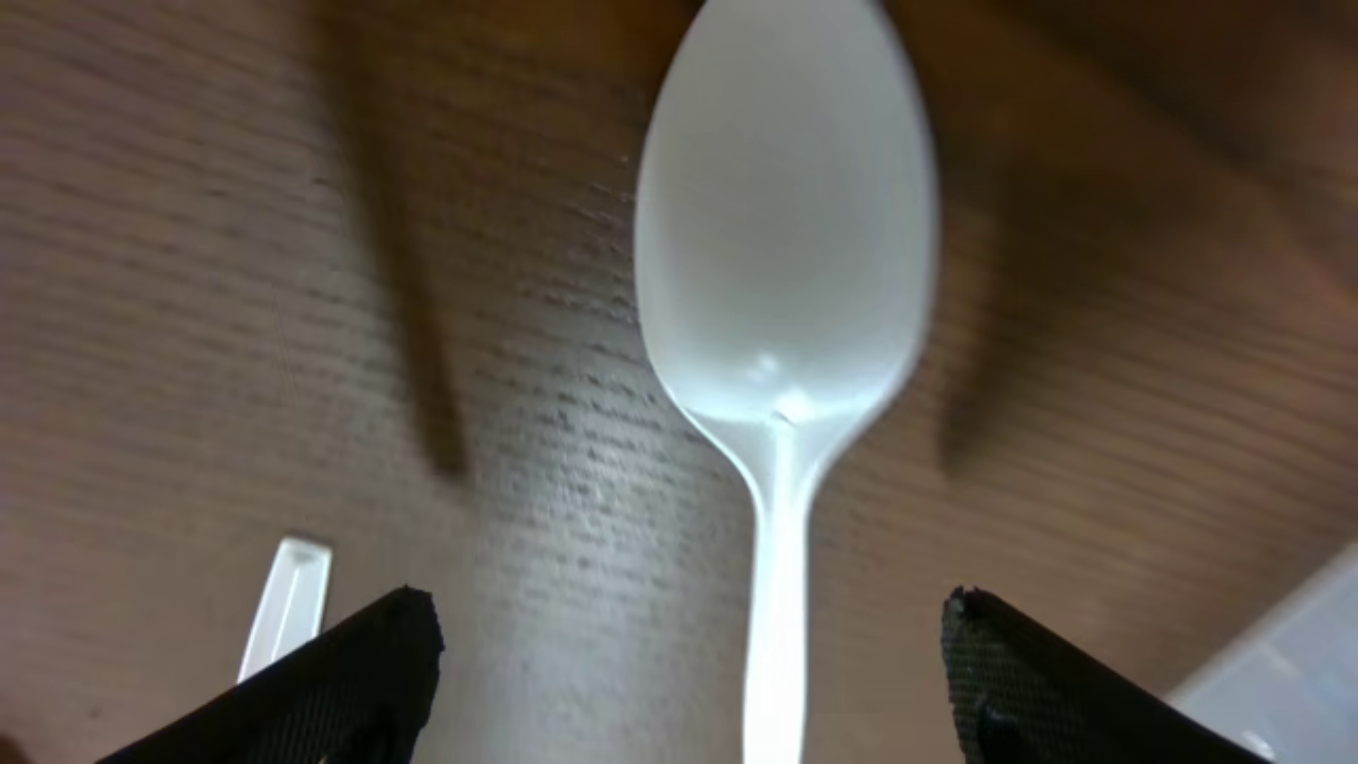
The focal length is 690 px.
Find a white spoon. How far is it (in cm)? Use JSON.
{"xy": [786, 198], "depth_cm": 8.5}
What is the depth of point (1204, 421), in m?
0.105
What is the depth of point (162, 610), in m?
0.117
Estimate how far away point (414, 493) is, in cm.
10.6
